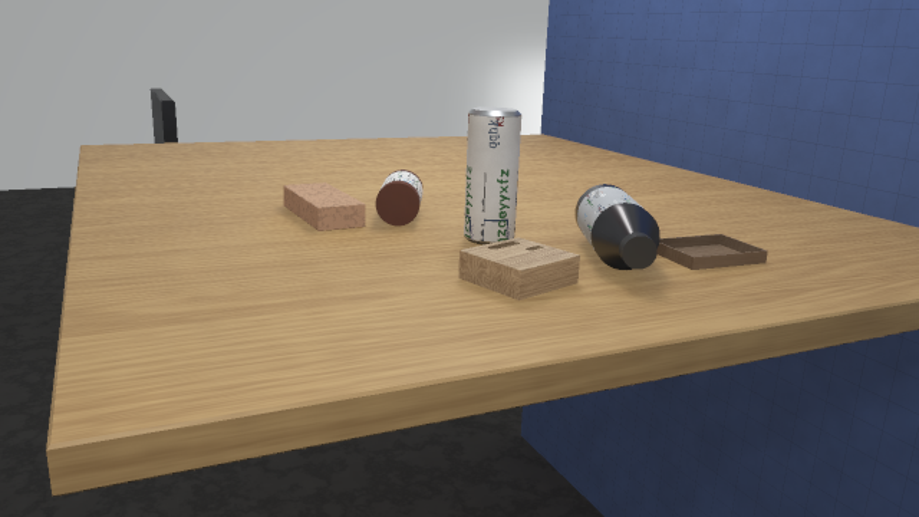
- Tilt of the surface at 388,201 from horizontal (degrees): 90
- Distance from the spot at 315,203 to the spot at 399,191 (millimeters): 91
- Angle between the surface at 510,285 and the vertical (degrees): 0
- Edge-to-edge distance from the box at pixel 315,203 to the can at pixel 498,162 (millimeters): 111
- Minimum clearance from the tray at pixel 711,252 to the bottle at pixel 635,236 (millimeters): 16
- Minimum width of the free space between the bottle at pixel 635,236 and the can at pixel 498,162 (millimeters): 63
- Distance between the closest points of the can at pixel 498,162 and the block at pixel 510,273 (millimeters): 60
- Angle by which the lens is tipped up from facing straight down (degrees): 74
